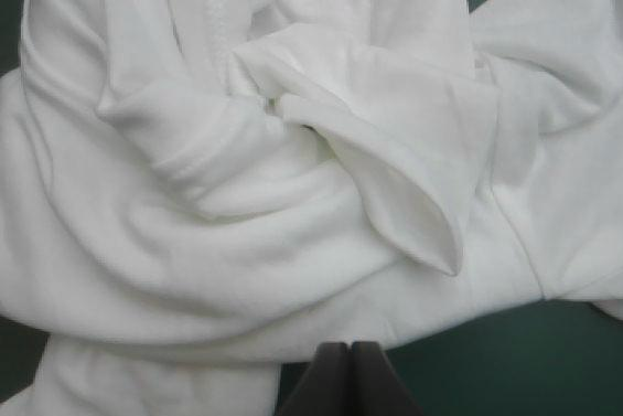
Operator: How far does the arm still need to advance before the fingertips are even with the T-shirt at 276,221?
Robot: about 5.8 centimetres
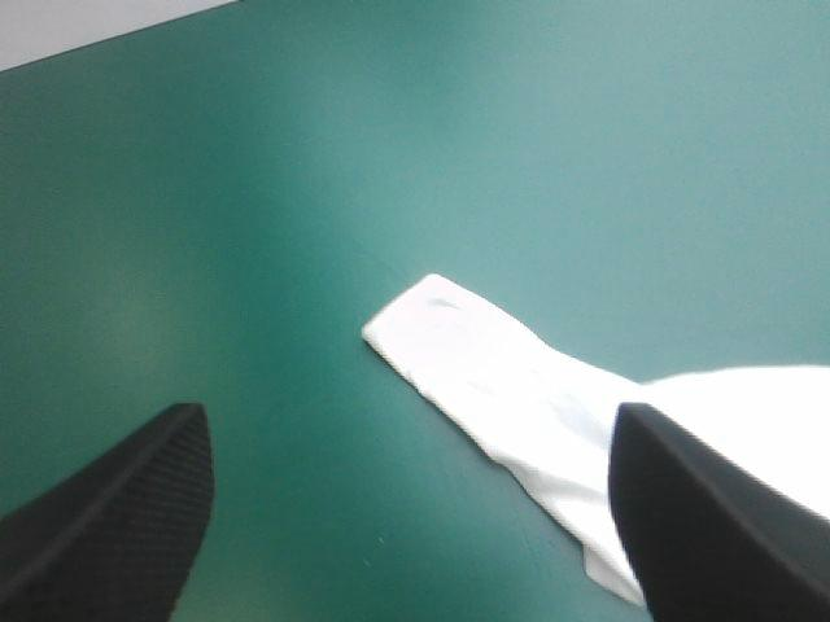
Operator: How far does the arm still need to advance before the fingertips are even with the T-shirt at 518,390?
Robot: about 21.7 centimetres
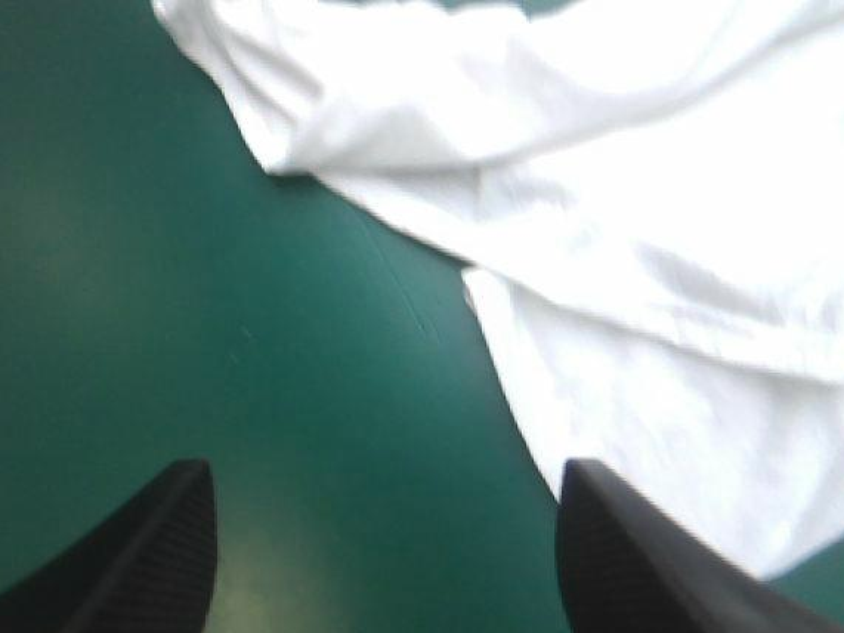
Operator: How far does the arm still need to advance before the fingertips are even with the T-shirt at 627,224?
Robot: about 20.7 centimetres
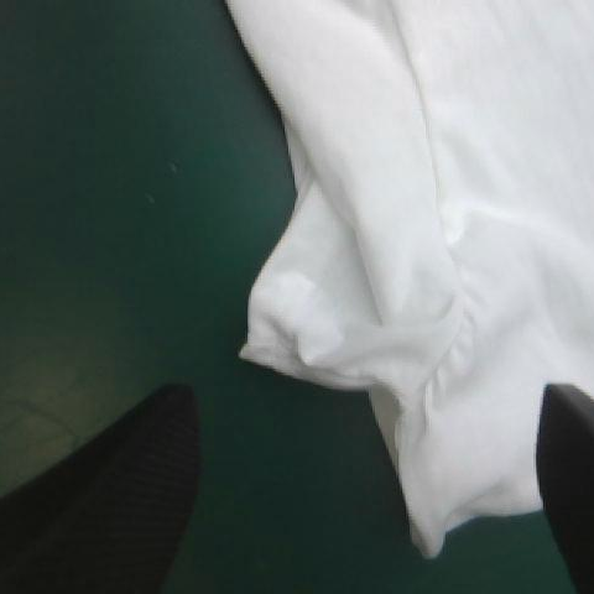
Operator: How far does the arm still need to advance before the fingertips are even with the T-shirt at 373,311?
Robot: about 10.4 centimetres
